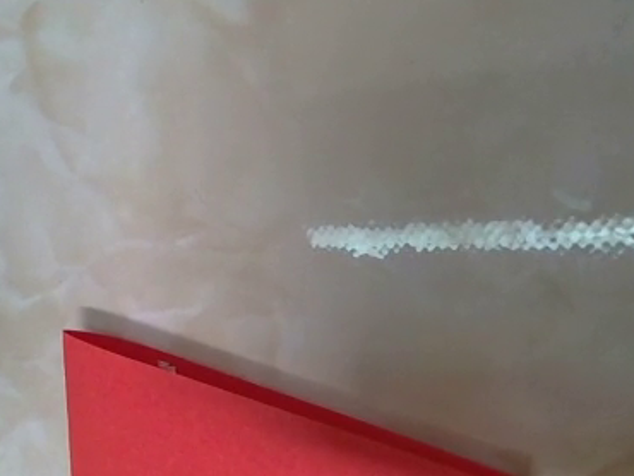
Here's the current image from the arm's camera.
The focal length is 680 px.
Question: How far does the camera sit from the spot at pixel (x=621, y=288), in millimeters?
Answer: It's roughly 81 mm from the lens.

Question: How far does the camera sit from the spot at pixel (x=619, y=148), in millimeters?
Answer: It's roughly 80 mm from the lens.

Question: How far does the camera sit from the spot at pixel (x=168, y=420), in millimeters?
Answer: It's roughly 127 mm from the lens.

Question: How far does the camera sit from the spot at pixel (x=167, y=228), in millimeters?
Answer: It's roughly 124 mm from the lens.

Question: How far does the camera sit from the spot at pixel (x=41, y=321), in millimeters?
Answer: It's roughly 149 mm from the lens.

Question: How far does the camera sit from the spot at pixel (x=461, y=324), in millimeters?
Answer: It's roughly 93 mm from the lens.

